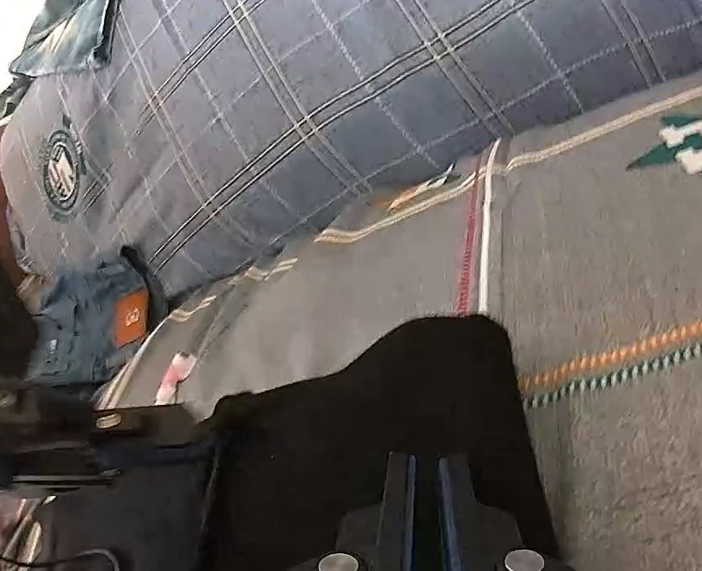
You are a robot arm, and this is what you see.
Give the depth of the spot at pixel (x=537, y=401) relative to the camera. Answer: Approx. 184 mm
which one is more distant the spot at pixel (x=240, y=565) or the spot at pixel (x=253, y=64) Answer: The spot at pixel (x=253, y=64)
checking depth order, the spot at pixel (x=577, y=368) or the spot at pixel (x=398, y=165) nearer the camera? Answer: The spot at pixel (x=577, y=368)
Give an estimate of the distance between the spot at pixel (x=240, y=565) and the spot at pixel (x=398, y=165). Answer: Approx. 393 mm
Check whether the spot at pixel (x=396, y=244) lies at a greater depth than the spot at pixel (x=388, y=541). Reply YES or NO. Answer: YES
